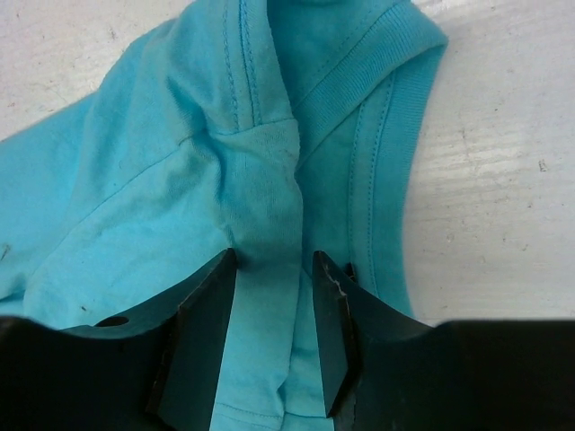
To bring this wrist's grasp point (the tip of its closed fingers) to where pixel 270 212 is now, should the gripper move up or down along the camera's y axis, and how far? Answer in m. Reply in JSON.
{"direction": "up", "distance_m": 0.020}

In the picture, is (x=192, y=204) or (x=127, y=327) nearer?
(x=127, y=327)

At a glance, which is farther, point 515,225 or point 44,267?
point 44,267

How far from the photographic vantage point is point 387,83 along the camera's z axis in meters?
0.122

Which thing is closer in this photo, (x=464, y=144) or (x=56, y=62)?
(x=464, y=144)

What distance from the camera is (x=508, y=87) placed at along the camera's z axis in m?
0.116

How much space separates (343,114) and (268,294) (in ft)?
0.281

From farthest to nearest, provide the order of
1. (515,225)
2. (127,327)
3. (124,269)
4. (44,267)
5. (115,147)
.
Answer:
(44,267)
(124,269)
(115,147)
(515,225)
(127,327)

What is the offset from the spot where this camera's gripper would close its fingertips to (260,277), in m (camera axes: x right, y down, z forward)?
(-0.006, 0.008, 0.008)

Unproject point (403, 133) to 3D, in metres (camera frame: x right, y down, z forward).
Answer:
(0.043, -0.032, 0.130)

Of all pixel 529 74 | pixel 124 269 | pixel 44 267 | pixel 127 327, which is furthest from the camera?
pixel 44 267

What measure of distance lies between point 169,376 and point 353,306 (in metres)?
0.045

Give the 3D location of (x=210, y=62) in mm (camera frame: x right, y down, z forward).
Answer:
(-24, -50, 111)

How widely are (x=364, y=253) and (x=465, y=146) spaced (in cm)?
5.8

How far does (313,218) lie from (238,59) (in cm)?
7.2

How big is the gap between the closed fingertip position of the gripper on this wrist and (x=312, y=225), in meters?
0.023

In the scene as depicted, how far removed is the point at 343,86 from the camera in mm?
127

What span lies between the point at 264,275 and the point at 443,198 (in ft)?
0.265

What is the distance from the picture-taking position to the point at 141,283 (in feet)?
0.571

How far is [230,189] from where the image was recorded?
135 millimetres

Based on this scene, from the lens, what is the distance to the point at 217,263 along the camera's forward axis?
12.3 cm

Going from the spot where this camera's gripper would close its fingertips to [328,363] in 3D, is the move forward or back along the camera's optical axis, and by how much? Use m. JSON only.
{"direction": "back", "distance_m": 0.056}

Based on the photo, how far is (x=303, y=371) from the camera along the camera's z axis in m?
0.184

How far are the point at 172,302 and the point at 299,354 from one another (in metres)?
0.109

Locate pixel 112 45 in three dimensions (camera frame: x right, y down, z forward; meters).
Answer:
(-0.076, -0.076, 0.150)

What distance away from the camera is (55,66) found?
0.534 feet

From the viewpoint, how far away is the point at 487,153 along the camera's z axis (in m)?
0.126
